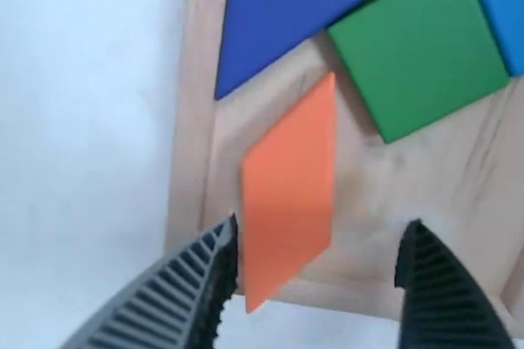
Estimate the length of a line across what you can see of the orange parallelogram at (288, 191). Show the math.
Actual size ≈ 2.6 cm
Endpoints: (241, 190), (333, 193)
Apparent size = √((333 - 241)² + (193 - 190)²) = 92 px
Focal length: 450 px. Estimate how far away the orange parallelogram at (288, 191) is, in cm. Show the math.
Depth = focal length × actual size / apparent size = 450 × 2.6 / 92 = 12.7 cm
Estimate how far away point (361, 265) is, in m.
0.15
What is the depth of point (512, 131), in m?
0.13
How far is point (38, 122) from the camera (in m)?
0.13
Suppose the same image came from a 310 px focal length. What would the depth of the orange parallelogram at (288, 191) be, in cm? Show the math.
Depth = focal length × actual size / apparent size = 310 × 2.6 / 92 = 8.8 cm
